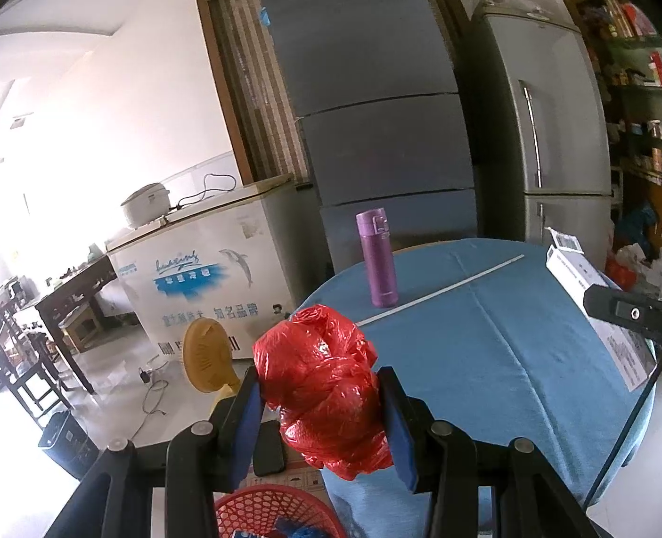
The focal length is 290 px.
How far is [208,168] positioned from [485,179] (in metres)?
1.741

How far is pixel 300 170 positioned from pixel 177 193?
3.054 ft

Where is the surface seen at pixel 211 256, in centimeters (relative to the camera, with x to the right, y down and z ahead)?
(-54.2, -6.7, 124.0)

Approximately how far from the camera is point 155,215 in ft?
4.331

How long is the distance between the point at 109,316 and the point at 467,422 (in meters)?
3.426

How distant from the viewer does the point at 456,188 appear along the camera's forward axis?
93.9 centimetres

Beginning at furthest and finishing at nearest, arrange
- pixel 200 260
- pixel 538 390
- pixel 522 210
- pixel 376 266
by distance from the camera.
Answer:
1. pixel 200 260
2. pixel 522 210
3. pixel 376 266
4. pixel 538 390

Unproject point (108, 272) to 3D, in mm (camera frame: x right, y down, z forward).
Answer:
(-1851, -21, 1905)

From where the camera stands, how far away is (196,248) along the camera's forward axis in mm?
1237

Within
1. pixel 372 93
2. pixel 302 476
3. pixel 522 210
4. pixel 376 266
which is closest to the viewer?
pixel 302 476

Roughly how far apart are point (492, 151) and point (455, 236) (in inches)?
24.28

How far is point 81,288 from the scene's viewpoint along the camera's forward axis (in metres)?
1.616

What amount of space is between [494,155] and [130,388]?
254.2 centimetres

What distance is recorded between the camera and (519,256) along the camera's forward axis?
726mm

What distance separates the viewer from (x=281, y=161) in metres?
1.739

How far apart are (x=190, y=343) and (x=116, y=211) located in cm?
184.0

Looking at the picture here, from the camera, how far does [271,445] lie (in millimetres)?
529

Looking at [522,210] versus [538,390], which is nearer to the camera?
[538,390]

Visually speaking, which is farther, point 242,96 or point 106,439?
point 242,96

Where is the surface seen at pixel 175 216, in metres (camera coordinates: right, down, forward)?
(-0.705, -0.259, 1.182)

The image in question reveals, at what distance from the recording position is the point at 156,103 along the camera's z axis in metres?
1.649

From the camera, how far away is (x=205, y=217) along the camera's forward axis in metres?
1.174

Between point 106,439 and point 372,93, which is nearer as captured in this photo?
point 372,93
